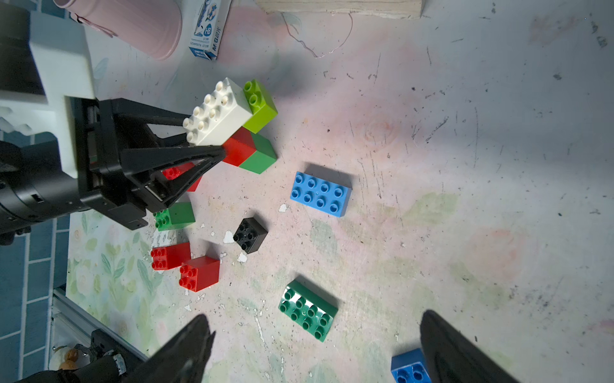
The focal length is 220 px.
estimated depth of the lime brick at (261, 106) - 193mm.
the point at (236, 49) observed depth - 319mm.
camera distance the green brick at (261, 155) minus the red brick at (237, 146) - 34mm.
